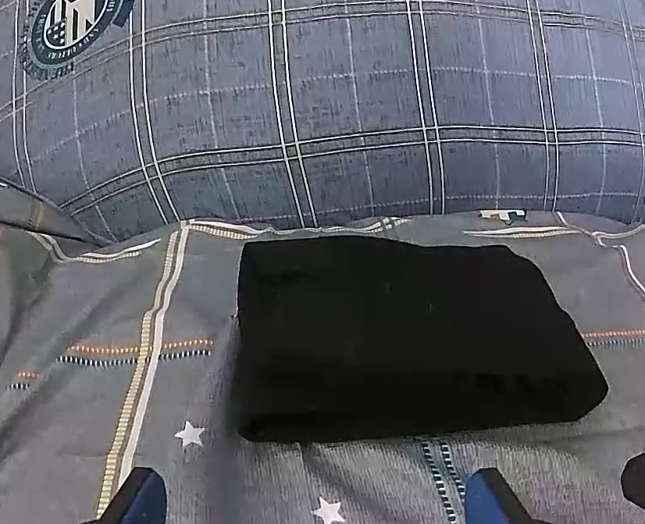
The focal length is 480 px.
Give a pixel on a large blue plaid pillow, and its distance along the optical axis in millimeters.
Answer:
(349, 55), 508 millimeters

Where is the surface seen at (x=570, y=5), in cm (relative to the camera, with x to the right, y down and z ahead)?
(32.0, -35.3, 50.8)

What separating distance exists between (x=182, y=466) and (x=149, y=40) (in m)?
0.459

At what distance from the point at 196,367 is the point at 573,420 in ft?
0.845

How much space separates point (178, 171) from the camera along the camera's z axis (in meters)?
0.519

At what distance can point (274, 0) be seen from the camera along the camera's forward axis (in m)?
0.488

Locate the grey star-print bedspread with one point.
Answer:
[6, 366]

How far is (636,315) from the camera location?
1.178 ft

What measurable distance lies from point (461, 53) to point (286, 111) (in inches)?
8.53

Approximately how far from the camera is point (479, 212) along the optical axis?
57.7cm

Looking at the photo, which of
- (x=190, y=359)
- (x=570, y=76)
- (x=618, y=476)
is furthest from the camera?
(x=570, y=76)

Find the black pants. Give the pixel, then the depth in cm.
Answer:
[404,336], 26.4 cm

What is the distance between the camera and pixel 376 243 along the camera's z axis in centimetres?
33.7

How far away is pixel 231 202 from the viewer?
542 millimetres

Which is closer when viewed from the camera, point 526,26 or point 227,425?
point 227,425

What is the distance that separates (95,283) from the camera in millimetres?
440

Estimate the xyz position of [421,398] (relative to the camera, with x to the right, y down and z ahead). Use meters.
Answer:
(0.054, 0.074, 0.251)

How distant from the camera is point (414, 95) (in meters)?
0.523

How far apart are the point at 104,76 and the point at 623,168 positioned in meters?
0.657

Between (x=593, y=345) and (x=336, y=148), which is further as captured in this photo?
(x=336, y=148)
